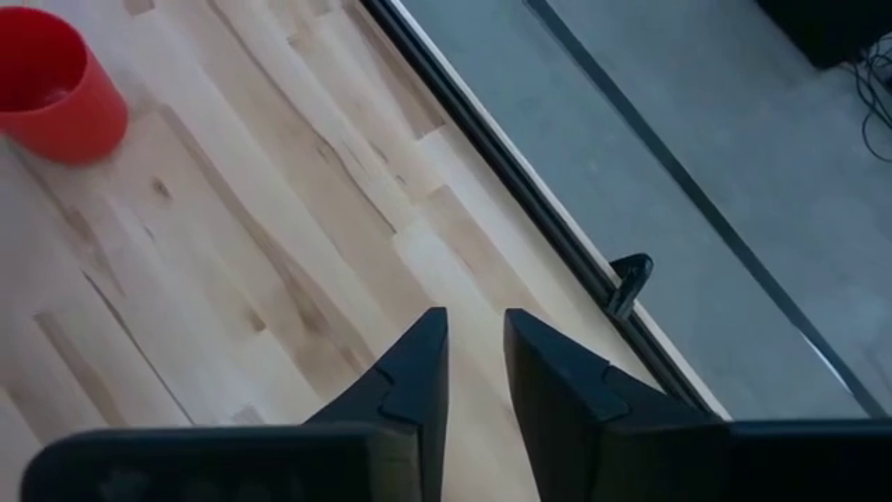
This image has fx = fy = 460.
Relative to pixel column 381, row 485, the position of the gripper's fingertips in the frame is higher.
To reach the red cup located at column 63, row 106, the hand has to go left.
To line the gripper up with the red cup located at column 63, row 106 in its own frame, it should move 0.277 m left and 0.039 m up.
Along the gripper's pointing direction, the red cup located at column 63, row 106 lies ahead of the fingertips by 0.233 m.
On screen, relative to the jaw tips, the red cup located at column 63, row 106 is higher.
